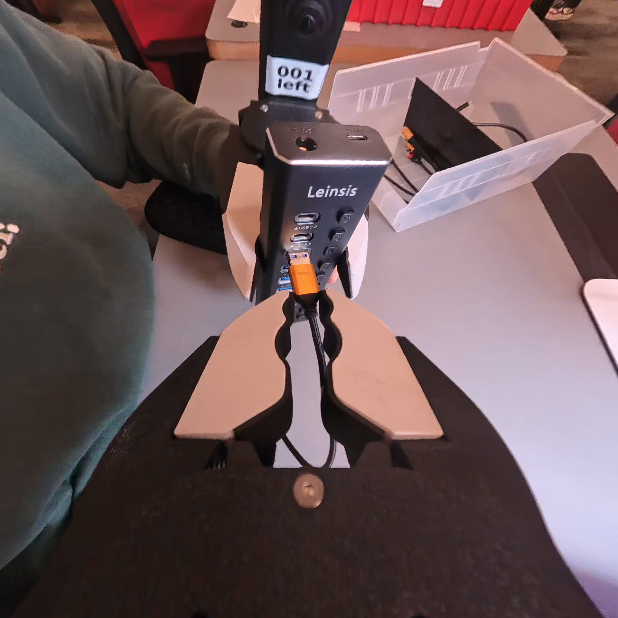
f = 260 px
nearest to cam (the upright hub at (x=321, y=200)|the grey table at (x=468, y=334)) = the upright hub
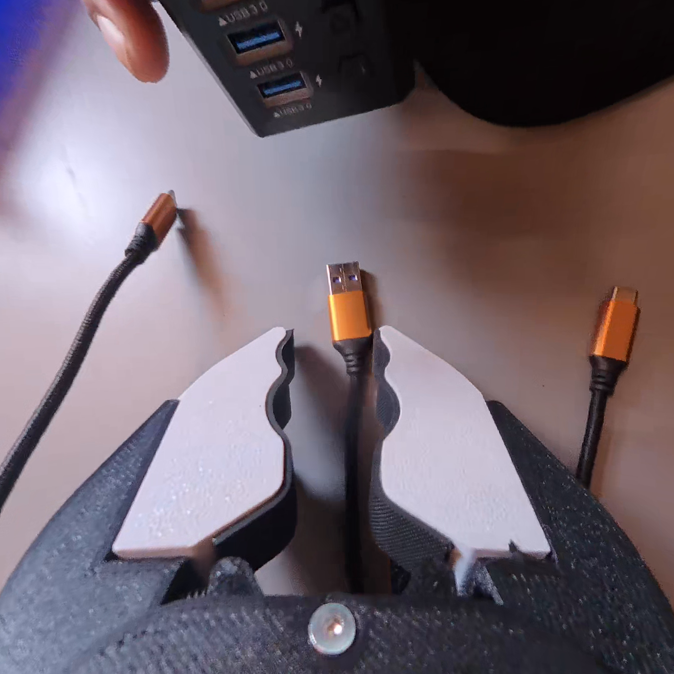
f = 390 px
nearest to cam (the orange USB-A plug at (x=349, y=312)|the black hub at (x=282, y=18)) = the black hub
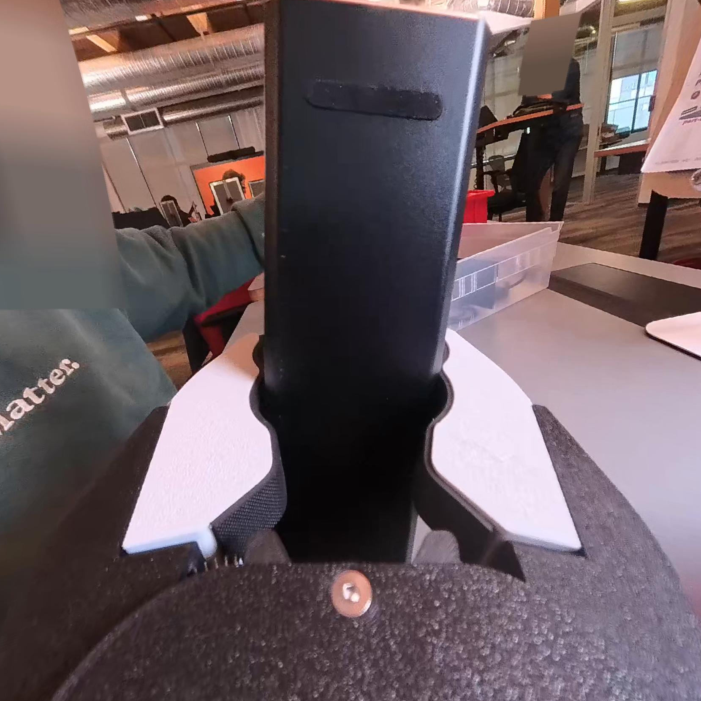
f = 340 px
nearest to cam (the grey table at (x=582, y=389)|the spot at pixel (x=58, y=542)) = the spot at pixel (x=58, y=542)
